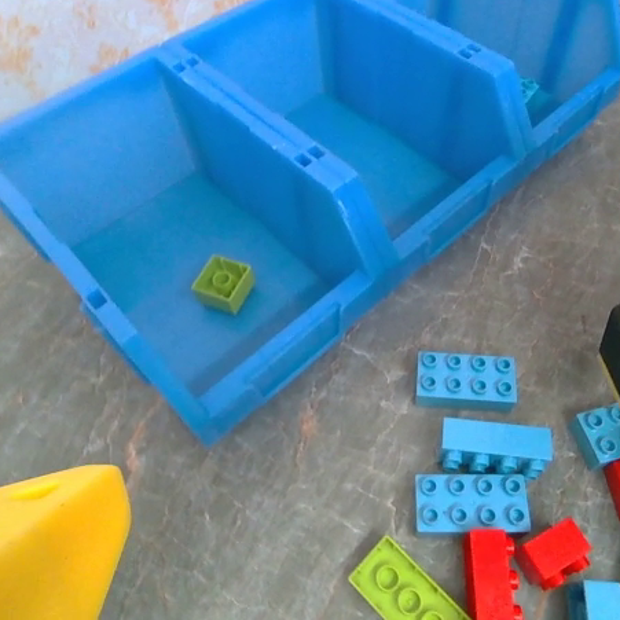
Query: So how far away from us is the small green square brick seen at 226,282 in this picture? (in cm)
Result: 39.7
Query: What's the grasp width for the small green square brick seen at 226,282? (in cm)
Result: 3.6
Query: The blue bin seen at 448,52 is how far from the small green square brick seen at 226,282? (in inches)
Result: 9.2
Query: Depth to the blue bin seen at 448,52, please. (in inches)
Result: 15.4
